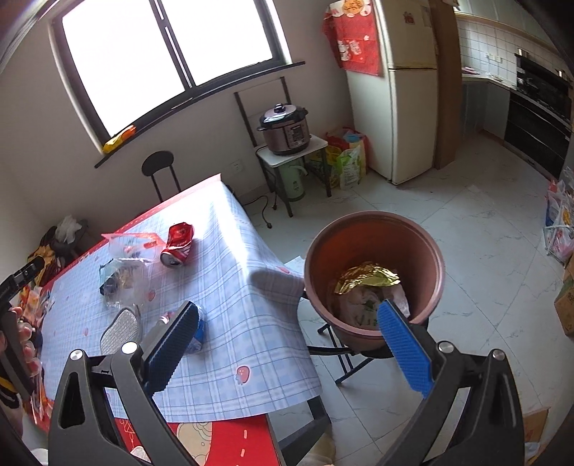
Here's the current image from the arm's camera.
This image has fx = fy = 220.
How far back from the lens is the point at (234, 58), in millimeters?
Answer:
1130 mm
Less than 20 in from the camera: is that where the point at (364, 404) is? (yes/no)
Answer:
No
